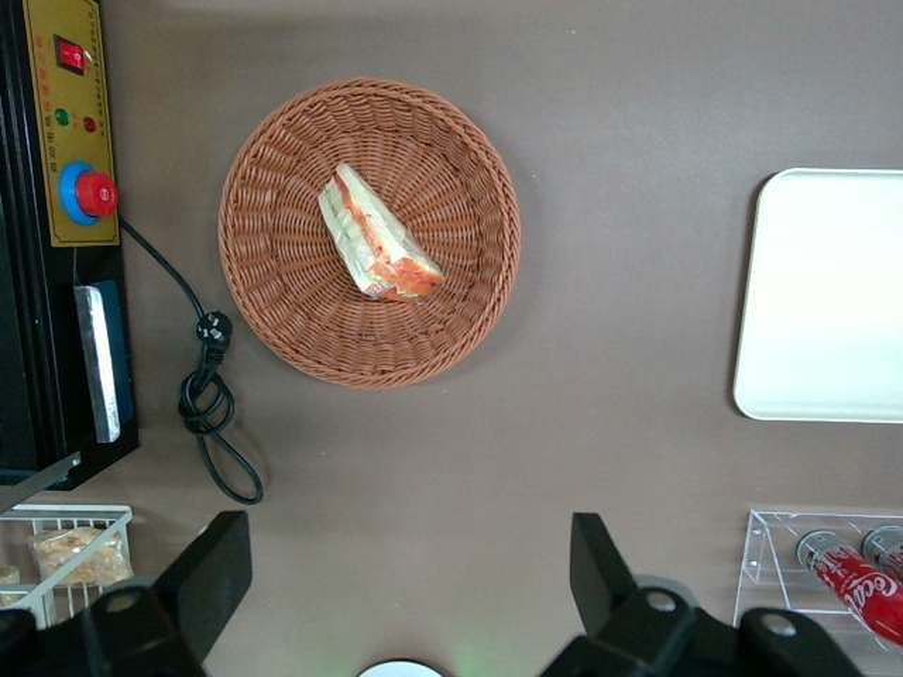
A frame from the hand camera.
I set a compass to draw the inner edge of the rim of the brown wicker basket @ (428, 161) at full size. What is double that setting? 270 mm.
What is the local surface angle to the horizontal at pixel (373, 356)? 54°.
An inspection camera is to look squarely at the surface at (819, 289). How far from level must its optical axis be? 89°.
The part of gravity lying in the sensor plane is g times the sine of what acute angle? 11°.
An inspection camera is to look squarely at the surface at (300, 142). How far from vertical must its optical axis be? 59°.
